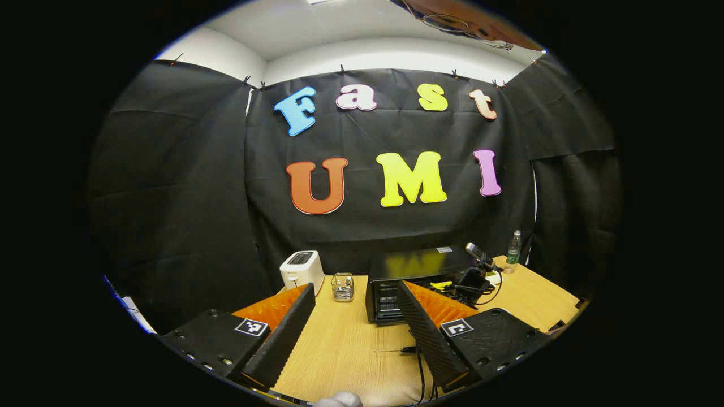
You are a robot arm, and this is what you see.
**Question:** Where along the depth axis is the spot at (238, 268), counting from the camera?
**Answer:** Looks like 68.1 centimeters.

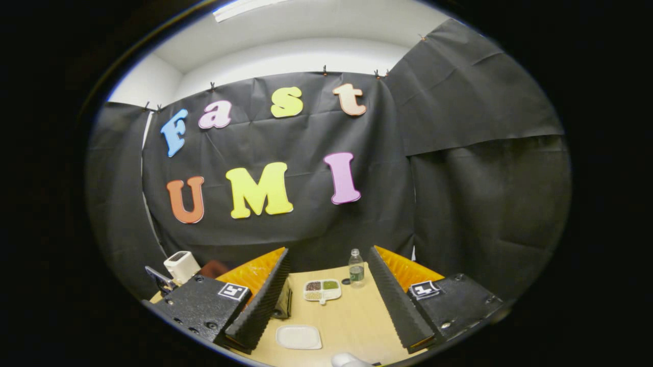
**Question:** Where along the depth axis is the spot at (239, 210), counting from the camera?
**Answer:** Looks like 80.2 centimeters.

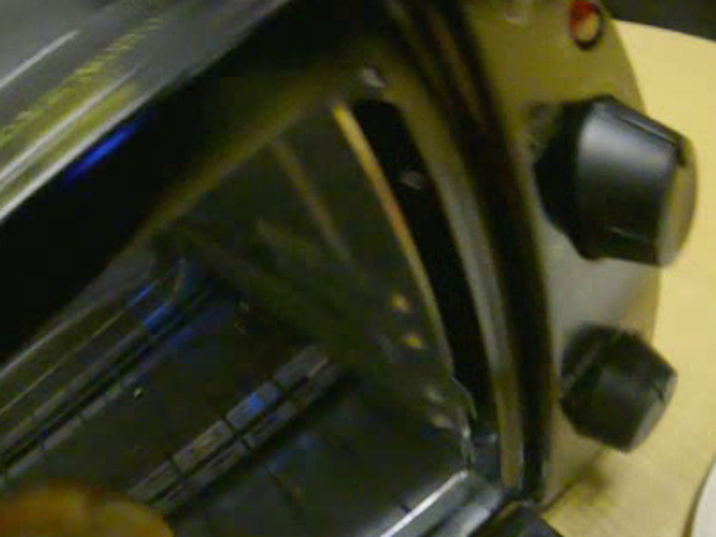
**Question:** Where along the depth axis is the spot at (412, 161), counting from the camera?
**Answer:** Looks like 10.3 centimeters.

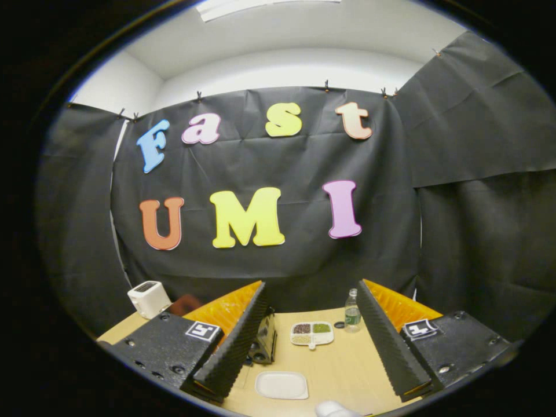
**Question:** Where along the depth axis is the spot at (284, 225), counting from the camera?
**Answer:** Looks like 88.8 centimeters.

